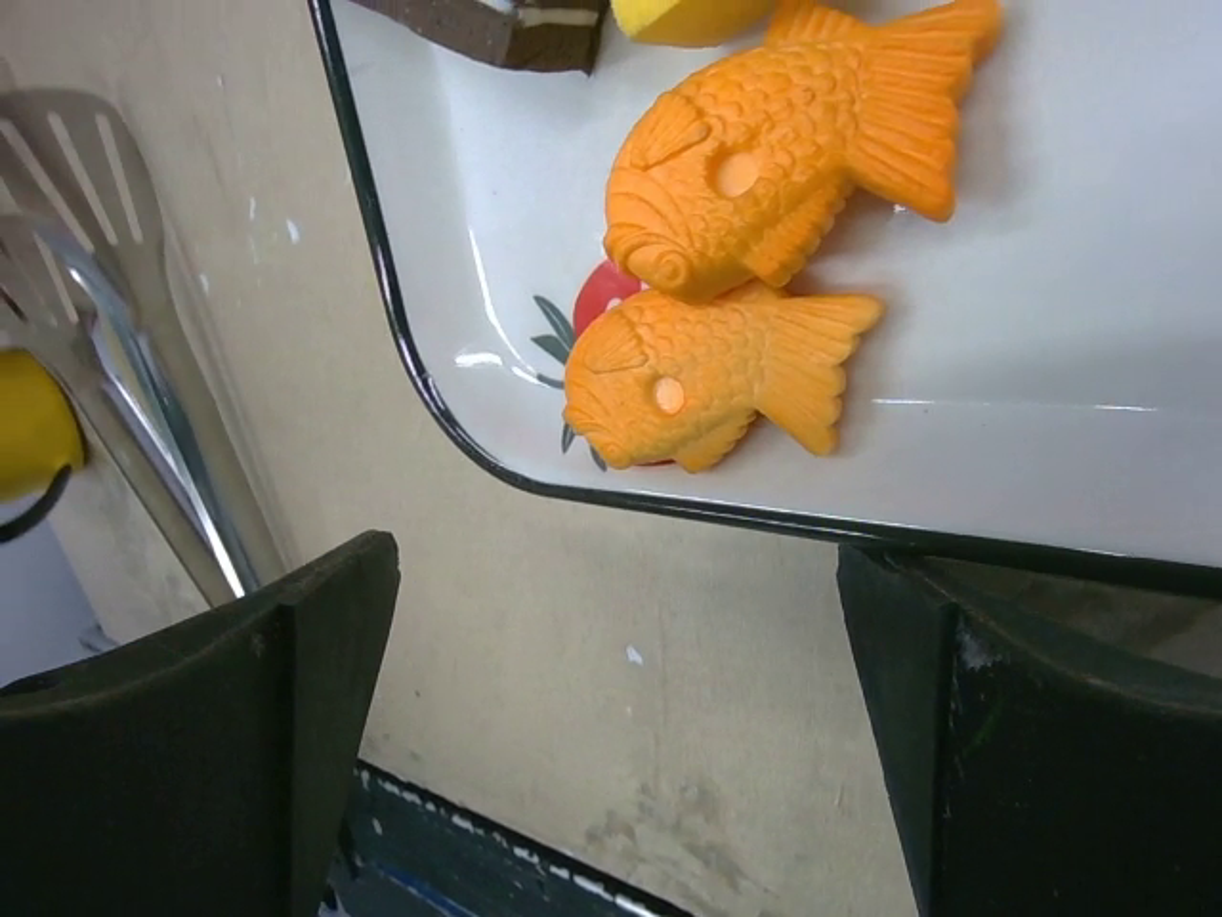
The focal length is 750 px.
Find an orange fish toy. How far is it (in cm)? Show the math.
Location: (736, 172)
Opposite edges: (621, 150), (953, 150)
Size in the image = 953 - 621 = 332 px
True size ≈ 4.9 cm
Depth = focal length * true size / size in the image = 750 * 4.9 / 332 = 11.1 cm
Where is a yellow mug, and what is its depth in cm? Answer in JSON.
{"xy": [41, 434], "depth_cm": 41.6}
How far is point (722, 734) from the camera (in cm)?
19.7
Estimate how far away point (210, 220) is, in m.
0.259
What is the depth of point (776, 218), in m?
0.111
